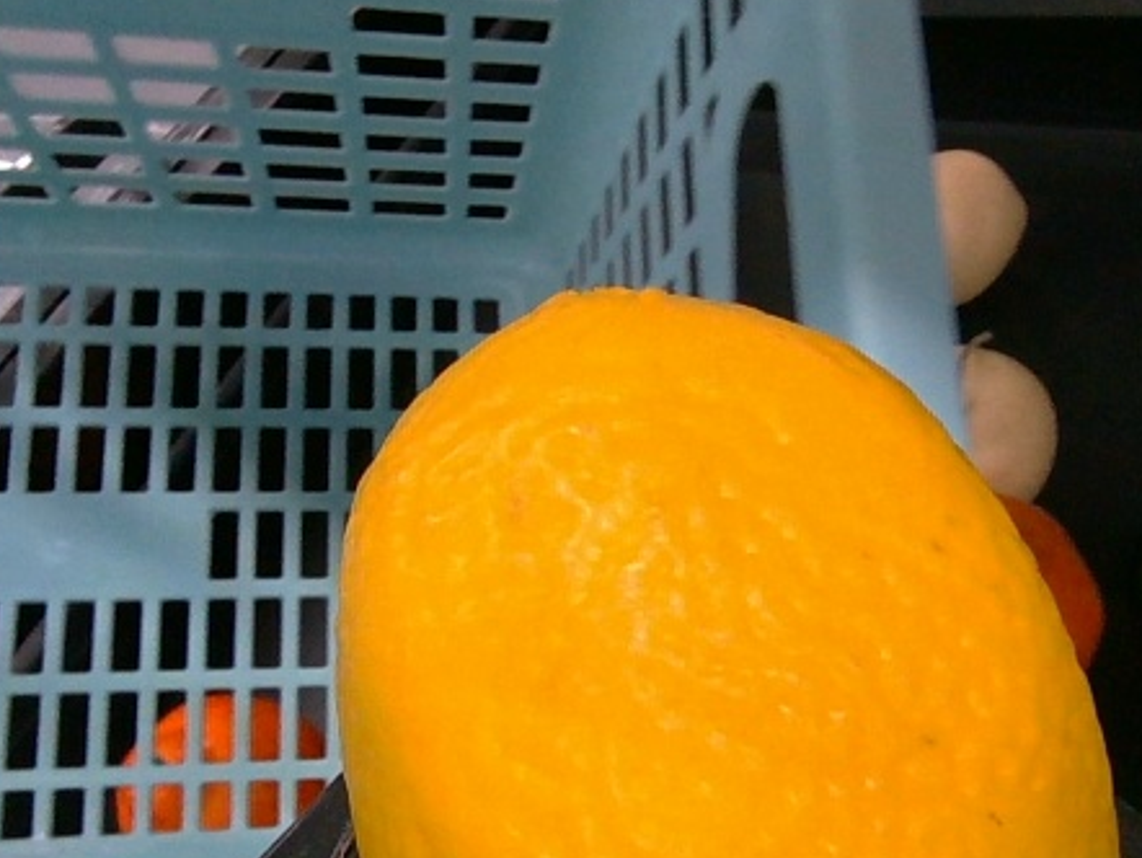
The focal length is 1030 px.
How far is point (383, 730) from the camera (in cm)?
7.0
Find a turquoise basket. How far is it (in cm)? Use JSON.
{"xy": [166, 200], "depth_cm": 32.3}
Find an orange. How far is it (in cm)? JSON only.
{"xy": [729, 774], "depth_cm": 6.2}
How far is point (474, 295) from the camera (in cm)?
36.1
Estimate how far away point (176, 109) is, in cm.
28.2
